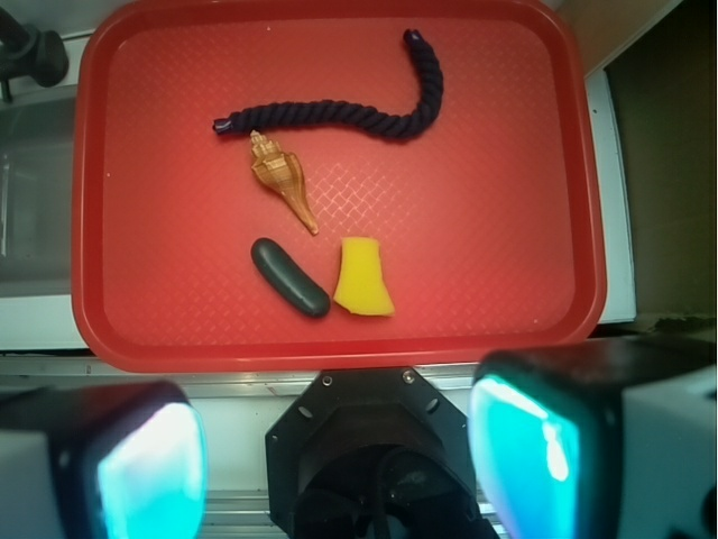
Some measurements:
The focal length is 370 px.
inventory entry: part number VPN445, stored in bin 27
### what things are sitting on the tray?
a dark rope, a shell, a dark oblong object and a yellow foam piece

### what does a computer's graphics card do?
it renders the images that get shown on the screen.

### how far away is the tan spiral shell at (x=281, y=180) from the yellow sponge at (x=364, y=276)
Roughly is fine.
94 millimeters

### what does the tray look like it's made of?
it looks like it's made of textured plastic.

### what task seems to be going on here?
probably picking up small objects with a gripper

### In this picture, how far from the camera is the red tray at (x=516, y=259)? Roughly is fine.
288 millimeters

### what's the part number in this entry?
the part number is VPN445.

